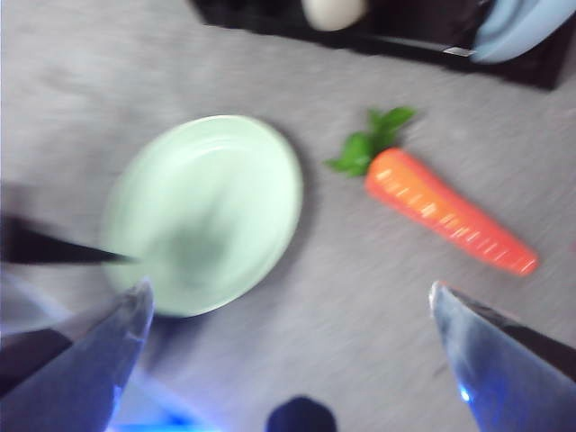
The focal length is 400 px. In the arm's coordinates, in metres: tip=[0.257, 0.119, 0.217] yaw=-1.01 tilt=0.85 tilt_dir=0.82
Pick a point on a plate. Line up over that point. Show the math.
Plate: at (207, 211)
Spot straight below the gripper: (366, 358)
Error right in the picture ≈ -0.147 m
Error up in the picture ≈ 0.140 m
Picture right, in the arm's axes = (cos(yaw), sin(yaw)) = (cos(-1.01), sin(-1.01)) = (0.532, -0.847)
Picture up, in the arm's axes = (-sin(yaw), cos(yaw)) = (0.847, 0.532)
Move = error right * picture right + error up * picture up = -0.147 * (0.532, -0.847) + 0.140 * (0.847, 0.532) = (0.040, 0.199) m
Goal = tip + move = (0.257, 0.119) + (0.040, 0.199) = (0.297, 0.318) m
Distance to move = sqrt(0.040^2 + 0.199^2) = 0.203 m
Lined up to begin with (within 0.02 m)? 0.203 >= 0.02, so no
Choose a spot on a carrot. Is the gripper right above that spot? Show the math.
Carrot: at (445, 211)
Spot straight below the gripper: (366, 358)
Error right in the picture ≈ 0.070 m
Error up in the picture ≈ 0.101 m
Picture right, in the arm's axes = (cos(yaw), sin(yaw)) = (cos(-1.01), sin(-1.01)) = (0.532, -0.847)
Picture up, in the arm's axes = (-sin(yaw), cos(yaw)) = (0.847, 0.532)
Move = error right * picture right + error up * picture up = 0.070 * (0.532, -0.847) + 0.101 * (0.847, 0.532) = (0.123, -0.006) m
Goal = tip + move = (0.257, 0.119) + (0.123, -0.006) = (0.380, 0.113) m
Distance to move = sqrt(0.123^2 + (-0.006)^2) = 0.123 m
Lined up (within 0.02 m)? 0.123 >= 0.02, so no
